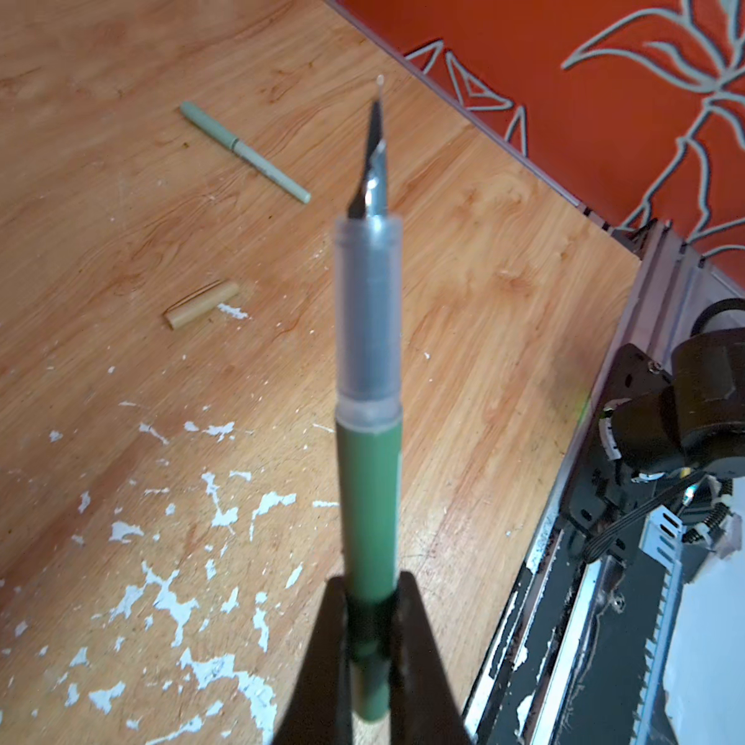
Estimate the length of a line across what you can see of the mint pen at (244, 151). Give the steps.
Actual span ≈ 14.5 cm
Edges: (180, 105), (309, 199)
Apparent span = sqrt((309 - 180)^2 + (199 - 105)^2) = 160 px
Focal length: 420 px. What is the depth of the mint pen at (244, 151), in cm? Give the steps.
Depth = focal length * actual span / apparent span = 420 * 14.5 / 160 = 38.1 cm
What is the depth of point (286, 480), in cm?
29.6
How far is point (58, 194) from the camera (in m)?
0.33
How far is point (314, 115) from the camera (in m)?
0.44
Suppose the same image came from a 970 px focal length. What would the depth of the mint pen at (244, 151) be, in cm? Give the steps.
Depth = focal length * actual span / apparent span = 970 * 14.5 / 160 = 87.9 cm
